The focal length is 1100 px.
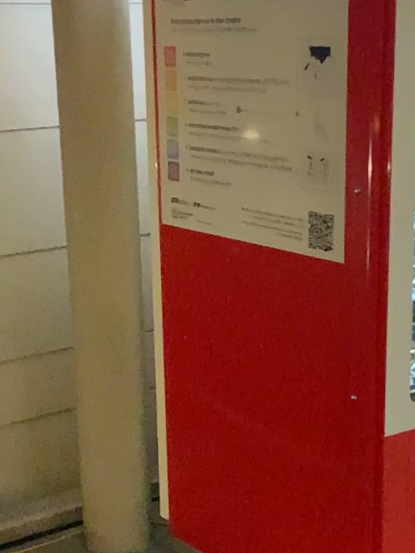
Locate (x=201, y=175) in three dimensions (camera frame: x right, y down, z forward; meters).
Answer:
(-0.02, -0.26, 2.87)

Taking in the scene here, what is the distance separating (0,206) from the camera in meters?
3.58

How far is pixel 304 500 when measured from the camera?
274cm

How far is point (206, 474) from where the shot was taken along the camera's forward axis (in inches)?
121

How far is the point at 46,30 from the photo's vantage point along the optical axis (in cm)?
349

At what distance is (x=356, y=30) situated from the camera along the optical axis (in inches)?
90.9

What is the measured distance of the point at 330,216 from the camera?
99.2 inches

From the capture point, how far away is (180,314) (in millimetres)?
3054

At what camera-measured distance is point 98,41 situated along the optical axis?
2988mm

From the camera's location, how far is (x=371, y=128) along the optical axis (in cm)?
233
